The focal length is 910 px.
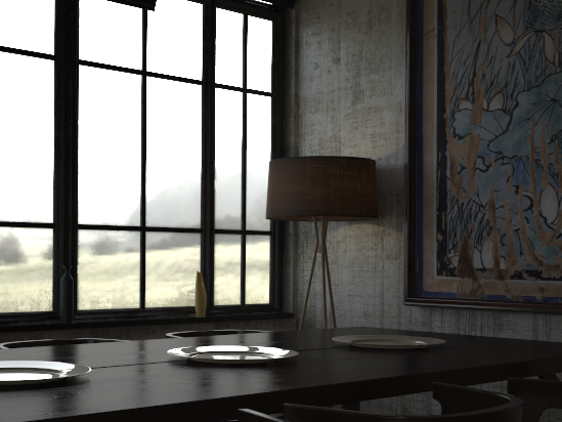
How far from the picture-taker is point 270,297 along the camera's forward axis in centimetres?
682

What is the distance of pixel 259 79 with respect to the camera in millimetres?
6808

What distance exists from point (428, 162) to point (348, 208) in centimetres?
62

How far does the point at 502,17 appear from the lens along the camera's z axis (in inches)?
224

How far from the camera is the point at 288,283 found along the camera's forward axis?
22.5 ft

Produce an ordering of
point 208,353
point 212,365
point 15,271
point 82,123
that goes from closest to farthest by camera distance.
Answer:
point 212,365
point 208,353
point 15,271
point 82,123

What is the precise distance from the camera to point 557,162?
5.38 meters

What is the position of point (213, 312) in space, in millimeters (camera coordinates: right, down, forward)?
(-476, 718, 6360)

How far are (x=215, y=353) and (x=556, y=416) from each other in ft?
8.31

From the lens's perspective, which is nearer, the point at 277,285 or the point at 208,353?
the point at 208,353

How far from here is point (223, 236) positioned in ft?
21.3

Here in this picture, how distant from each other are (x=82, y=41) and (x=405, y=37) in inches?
82.4

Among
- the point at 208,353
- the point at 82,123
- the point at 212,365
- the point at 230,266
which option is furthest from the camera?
the point at 230,266

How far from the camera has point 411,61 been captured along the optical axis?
6063 millimetres

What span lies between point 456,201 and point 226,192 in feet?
5.38

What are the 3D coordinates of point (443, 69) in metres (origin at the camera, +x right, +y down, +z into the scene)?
(1.03, -0.90, 5.96)

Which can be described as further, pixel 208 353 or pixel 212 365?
pixel 208 353

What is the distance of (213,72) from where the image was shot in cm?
644

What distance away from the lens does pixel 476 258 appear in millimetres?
5717

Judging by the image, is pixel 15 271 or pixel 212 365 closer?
pixel 212 365

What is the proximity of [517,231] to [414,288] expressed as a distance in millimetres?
856

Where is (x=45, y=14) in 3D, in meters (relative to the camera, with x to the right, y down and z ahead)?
(-1.44, -1.20, 5.53)

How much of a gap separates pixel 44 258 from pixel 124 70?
4.48ft
